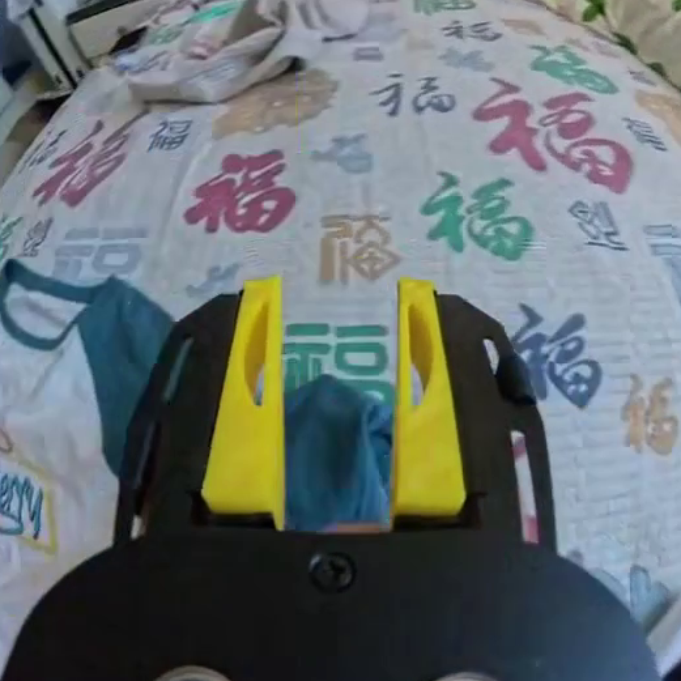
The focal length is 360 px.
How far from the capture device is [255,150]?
0.444 meters

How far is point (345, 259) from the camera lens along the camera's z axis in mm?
357

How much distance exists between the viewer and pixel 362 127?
1.429 feet

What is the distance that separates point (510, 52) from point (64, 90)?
2.190 m

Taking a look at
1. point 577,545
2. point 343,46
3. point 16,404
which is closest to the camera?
point 577,545

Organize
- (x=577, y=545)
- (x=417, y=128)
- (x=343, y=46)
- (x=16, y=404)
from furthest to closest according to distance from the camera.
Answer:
(x=343, y=46), (x=417, y=128), (x=16, y=404), (x=577, y=545)

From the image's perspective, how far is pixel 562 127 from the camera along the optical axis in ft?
1.352

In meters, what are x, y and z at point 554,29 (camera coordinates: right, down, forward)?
(0.498, -0.682, 0.549)

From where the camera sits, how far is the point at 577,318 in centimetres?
30.7

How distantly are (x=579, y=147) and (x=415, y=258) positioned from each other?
319mm

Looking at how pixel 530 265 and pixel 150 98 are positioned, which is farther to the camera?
pixel 150 98

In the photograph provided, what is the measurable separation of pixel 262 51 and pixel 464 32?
423 mm

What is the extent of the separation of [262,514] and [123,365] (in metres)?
0.344

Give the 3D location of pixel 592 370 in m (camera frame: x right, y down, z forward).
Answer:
(0.229, 0.034, 0.291)

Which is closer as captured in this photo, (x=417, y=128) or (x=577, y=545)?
(x=577, y=545)

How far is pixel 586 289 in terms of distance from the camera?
317 mm

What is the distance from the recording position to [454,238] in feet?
1.150

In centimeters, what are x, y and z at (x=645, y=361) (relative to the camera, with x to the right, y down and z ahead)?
(29.6, 3.1, 28.7)

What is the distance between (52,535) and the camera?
0.920 feet

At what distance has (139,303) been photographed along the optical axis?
364mm

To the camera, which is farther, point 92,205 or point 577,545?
point 92,205

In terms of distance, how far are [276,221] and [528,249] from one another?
0.898 feet

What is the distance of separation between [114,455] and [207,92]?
0.543 m
